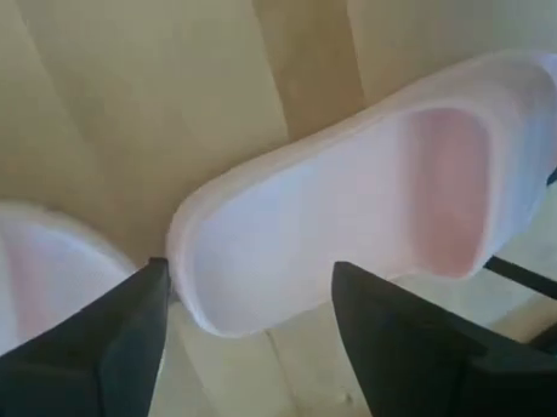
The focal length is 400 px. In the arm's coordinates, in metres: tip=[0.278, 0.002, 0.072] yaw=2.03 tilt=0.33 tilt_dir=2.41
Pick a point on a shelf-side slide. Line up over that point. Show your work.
Shelf-side slide: pixel (379, 182)
Going straight down, the gripper lands at: (193, 220)
Offset right in the image ≈ 0.104 m
Offset up in the image ≈ 0.012 m
Image right, in the arm's axes = (cos(yaw), sin(yaw)) = (cos(2.03), sin(2.03)) = (-0.443, 0.896)
Image up, in the arm's axes = (-sin(yaw), cos(yaw)) = (-0.896, -0.443)
Move = offset right * image right + offset up * image up = 0.104 * (-0.443, 0.896) + 0.012 * (-0.896, -0.443) = (-0.057, 0.088) m
Goal = tip + move = (0.278, 0.002) + (-0.057, 0.088) = (0.221, 0.090) m
Distance to move = sqrt((-0.057)^2 + 0.088^2) = 0.105 m
Lined up before moving (within 0.02 m)? 0.105 >= 0.02, so no
